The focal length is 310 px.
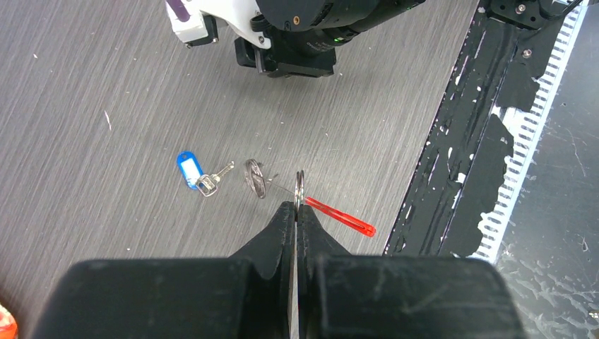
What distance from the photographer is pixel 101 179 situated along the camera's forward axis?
37.1 cm

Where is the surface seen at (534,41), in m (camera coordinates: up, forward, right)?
(0.163, 0.379, 0.295)

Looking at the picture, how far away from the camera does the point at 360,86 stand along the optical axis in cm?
37.7

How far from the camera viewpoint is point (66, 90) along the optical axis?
14.81 inches

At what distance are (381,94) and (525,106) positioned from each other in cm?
17.9

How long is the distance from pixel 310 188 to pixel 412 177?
0.126m

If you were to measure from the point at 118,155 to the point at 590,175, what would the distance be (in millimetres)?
580

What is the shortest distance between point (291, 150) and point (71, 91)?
28.4 centimetres

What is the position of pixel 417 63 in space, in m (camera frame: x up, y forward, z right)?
(0.134, 0.379, 0.148)

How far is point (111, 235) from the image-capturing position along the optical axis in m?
0.368

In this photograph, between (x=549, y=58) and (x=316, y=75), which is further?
(x=549, y=58)

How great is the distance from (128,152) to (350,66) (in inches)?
11.58

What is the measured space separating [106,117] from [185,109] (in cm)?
9.9

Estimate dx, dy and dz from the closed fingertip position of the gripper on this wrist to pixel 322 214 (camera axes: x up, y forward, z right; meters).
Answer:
(-0.034, 0.219, 0.030)

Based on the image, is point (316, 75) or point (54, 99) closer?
point (316, 75)

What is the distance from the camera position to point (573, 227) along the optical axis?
36.7 cm

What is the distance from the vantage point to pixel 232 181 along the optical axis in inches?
14.61

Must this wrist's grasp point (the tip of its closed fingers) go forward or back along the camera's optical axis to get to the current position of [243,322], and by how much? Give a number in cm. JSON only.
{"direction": "back", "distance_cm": 10.9}

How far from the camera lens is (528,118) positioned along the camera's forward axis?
0.374 meters

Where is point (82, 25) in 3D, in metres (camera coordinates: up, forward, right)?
(0.184, 0.380, -0.273)

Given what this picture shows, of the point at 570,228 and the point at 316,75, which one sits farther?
the point at 570,228

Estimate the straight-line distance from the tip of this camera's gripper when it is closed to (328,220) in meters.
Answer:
0.226

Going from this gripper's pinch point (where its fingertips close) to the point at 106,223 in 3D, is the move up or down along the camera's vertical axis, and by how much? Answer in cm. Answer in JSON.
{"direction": "down", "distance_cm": 4.6}

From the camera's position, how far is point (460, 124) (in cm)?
37.5

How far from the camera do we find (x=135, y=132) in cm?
37.4
